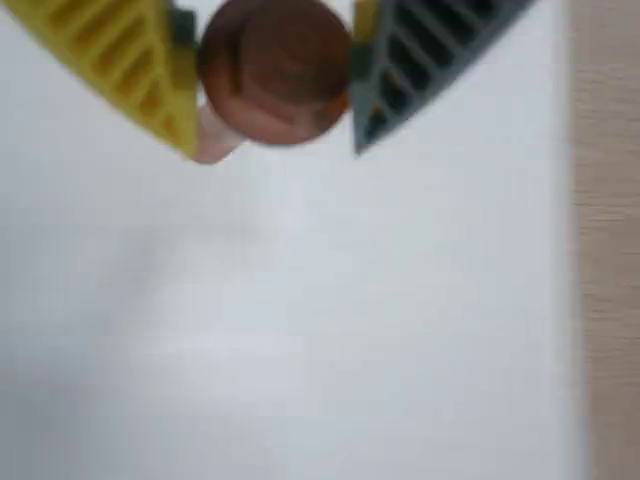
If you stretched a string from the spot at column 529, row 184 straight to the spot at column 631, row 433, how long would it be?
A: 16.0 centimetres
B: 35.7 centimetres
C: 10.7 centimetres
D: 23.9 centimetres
C
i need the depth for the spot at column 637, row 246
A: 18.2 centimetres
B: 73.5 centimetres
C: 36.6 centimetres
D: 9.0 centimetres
A
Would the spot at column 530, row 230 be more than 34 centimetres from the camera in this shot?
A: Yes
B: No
B
